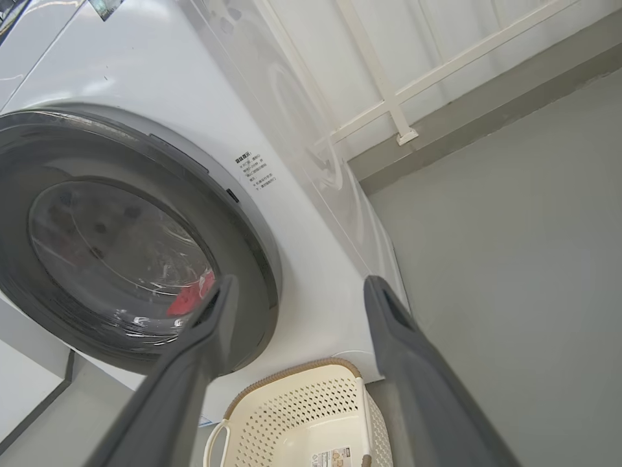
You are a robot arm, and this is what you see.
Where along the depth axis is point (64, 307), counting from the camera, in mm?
521 mm
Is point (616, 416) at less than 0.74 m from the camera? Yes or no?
yes
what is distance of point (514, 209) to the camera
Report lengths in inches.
31.2 in
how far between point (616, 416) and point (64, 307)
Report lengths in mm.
850 mm
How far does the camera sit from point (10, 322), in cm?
153.5 cm
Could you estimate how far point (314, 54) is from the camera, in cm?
120.2 cm
